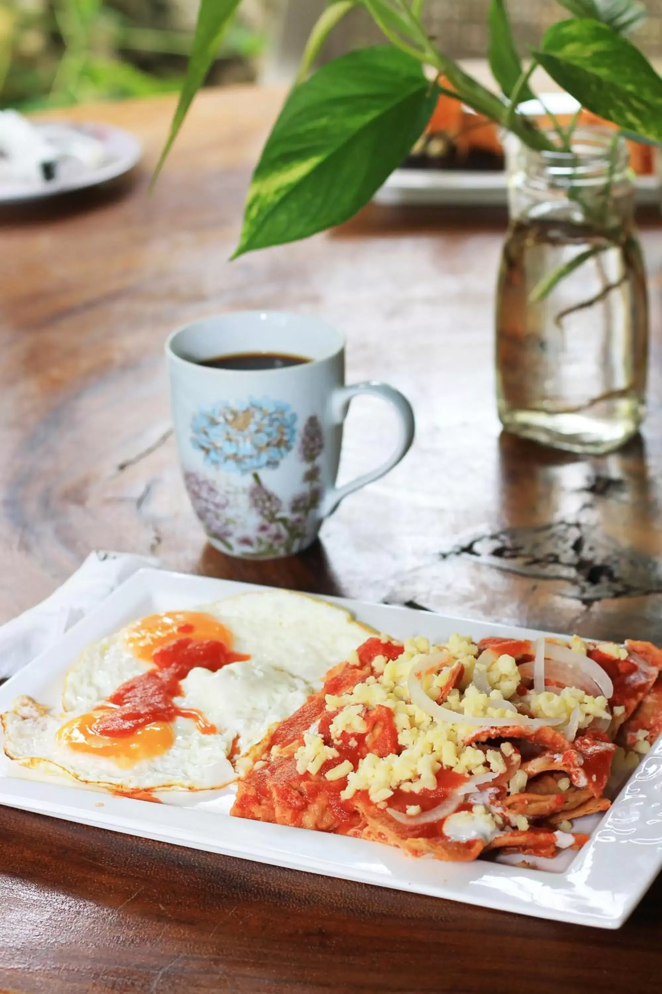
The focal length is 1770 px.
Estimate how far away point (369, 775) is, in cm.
60.0
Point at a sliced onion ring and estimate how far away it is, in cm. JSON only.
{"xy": [456, 716], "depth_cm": 60.5}
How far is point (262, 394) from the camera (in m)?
0.754
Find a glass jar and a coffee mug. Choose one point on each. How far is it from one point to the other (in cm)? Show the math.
Glass jar: pixel (574, 297), depth ≈ 82.5 cm
Coffee mug: pixel (267, 428), depth ≈ 75.9 cm
Gap in the image plane ≈ 15.4 cm
Depth gap = 82.5 - 75.9 = 6.6 cm
Distance = √(gap in the image plane² + depth gap²) = √(15.4² + 6.6²) = 16.8 cm
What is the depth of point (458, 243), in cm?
116.3
